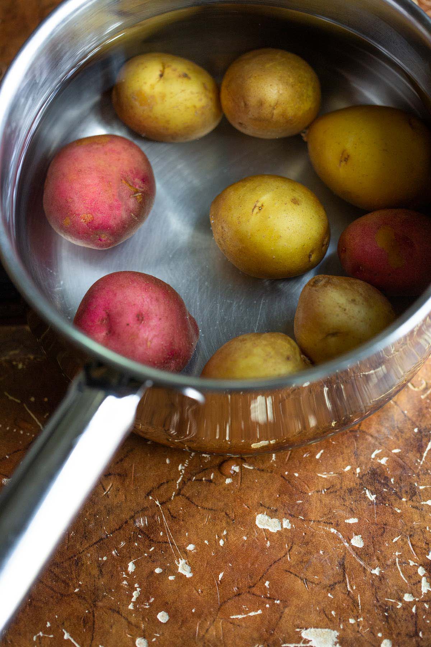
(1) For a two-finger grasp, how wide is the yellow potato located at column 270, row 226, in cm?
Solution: about 4.8 centimeters
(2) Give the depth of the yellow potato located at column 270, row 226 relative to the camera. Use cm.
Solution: about 34.5 centimeters
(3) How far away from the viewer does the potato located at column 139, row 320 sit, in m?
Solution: about 0.327 meters
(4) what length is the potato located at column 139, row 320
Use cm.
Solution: about 5.2 centimeters
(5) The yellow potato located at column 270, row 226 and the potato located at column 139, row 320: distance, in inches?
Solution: about 2.9 inches
